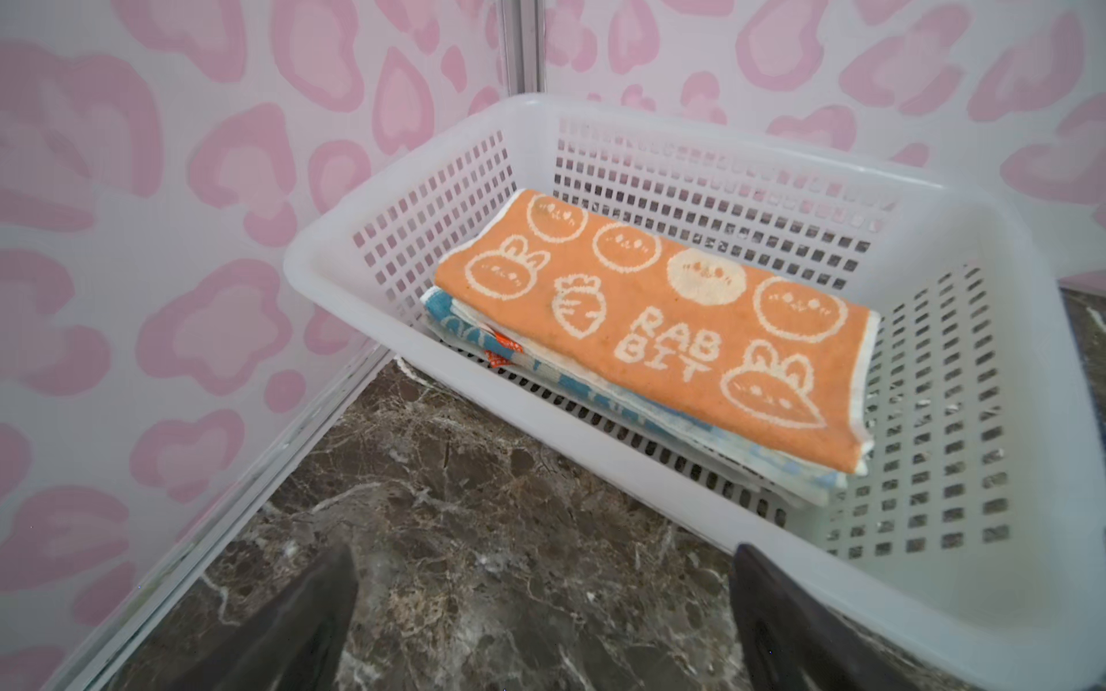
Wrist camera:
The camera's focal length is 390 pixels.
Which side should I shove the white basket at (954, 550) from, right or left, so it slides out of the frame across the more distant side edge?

right

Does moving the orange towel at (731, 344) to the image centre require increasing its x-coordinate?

no

